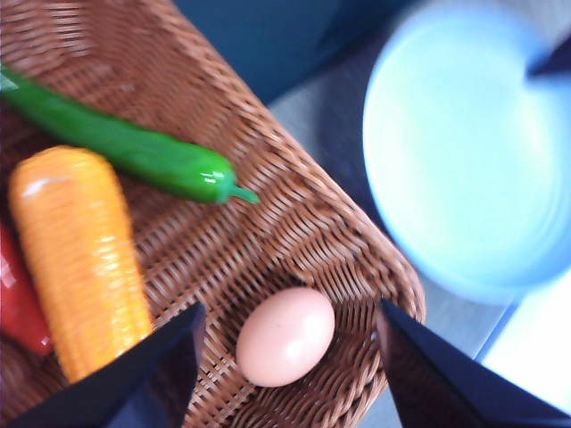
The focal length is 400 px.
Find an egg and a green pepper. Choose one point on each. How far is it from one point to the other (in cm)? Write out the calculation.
Egg: pixel (284, 338), depth: about 20.7 cm
Green pepper: pixel (185, 169), depth: about 22.2 cm
Difference across the image: about 10.3 cm
Depth difference = 22.2 - 20.7 = 1.5 cm
Distance = sqrt(difference across the image^2 + depth difference^2) = sqrt(10.3^2 + 1.5^2) = 10.4 cm
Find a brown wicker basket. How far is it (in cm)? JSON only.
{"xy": [129, 58], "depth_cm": 25.0}
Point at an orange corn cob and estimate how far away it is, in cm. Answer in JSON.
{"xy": [68, 205], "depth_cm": 18.9}
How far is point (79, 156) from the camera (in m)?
0.200
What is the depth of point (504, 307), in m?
0.306
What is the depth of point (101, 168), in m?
0.205
